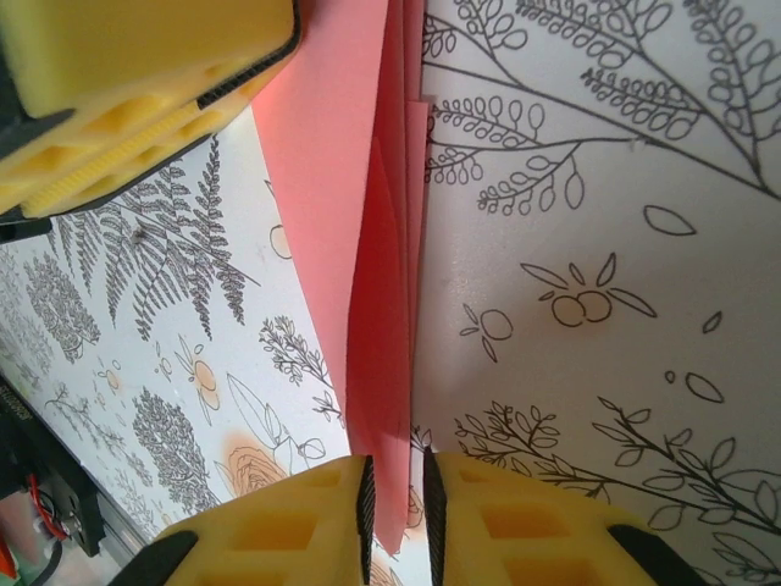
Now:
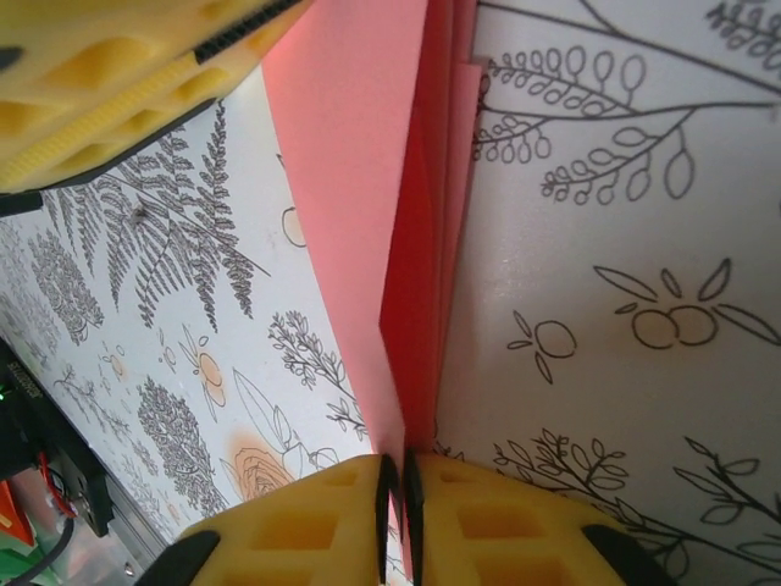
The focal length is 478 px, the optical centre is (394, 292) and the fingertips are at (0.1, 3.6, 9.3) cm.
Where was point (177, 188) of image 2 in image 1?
[175, 211]
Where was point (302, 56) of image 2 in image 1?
[284, 100]
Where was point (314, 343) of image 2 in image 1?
[300, 343]
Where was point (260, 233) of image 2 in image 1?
[251, 248]
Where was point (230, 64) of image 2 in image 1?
[224, 107]
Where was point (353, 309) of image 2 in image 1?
[331, 311]
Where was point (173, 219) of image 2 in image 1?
[171, 238]
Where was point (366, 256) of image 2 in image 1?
[343, 264]
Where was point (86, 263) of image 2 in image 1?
[83, 283]
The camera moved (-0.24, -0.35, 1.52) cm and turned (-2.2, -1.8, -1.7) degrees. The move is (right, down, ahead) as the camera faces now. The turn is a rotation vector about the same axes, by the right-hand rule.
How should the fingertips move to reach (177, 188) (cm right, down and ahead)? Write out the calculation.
In image 1: (175, 211)
Lens distortion: small
Without the rotation = (175, 211) rotated by (2.2, 1.8, 1.7) degrees = (194, 187)
Disparity in x = 194 - 177 = 17 px
Pixels from centre = 194 - 394 = -200 px
Depth = (focal length * move right - pixels from centre * move ahead) / disparity = (478 * (-0.24) - (-200) * 1.52) / 17 = (-114.72 - (-304)) / 17 = 189.28 / 17 = 11.1 cm
Right of the camera = (x - centre x) * depth / focal length = (177 - 394) * 11.1 / 478 = -5.0 cm
Down from the camera = (y - centre y) * depth / focal length = (188 - 292) * 11.1 / 478 = -2.4 cm
Offset = (right, down, depth) - fingertips = (-5.0, -2.4, 11.1) - (0.1, 3.6, 9.3) = (-5.1, -6.0, 1.8) cm
Would closing now pinch that exact spot? no
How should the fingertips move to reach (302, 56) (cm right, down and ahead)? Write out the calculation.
In image 1: (284, 100)
Lens distortion: small
Without the rotation = (284, 100) rotated by (2.2, 1.8, 1.7) degrees = (304, 77)
Disparity in y = 77 - 56 = 21 px
Pixels from centre = 77 - 292 = -215 px
Depth = (focal length * move down - pixels from centre * move ahead) / disparity = (478 * (-0.35) - (-215) * 1.52) / 21 = (-167.3 - (-326.8)) / 21 = 159.5 / 21 = 7.6 cm
Right of the camera = (x - centre x) * depth / focal length = (302 - 394) * 7.6 / 478 = -1.5 cm
Down from the camera = (y - centre y) * depth / focal length = (56 - 292) * 7.6 / 478 = -3.8 cm
Offset = (right, down, depth) - fingertips = (-1.5, -3.8, 7.6) - (0.1, 3.6, 9.3) = (-1.6, -7.4, -1.7) cm
Would closing now pinch that exact spot? no
